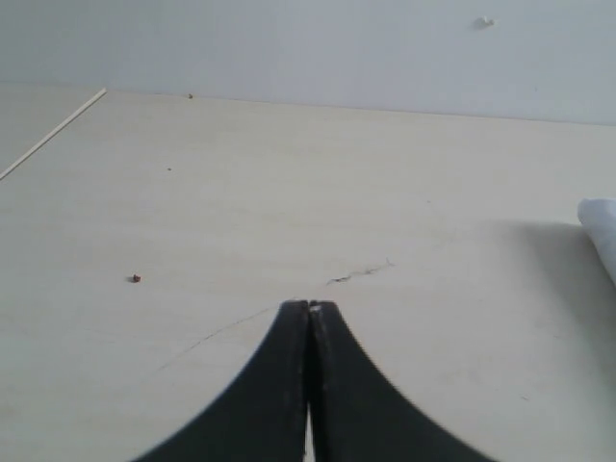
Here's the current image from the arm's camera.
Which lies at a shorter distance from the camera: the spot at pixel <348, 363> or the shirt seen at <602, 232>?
The spot at pixel <348, 363>.
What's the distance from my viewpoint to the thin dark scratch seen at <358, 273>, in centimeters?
Roughly 39.4 centimeters.
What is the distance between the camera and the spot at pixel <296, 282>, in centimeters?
Roughly 38.3 centimeters.
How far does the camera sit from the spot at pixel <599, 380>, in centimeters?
Roughly 31.7 centimeters.
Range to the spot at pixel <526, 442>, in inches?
Roughly 11.1 inches.
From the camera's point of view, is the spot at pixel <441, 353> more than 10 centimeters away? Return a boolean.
True
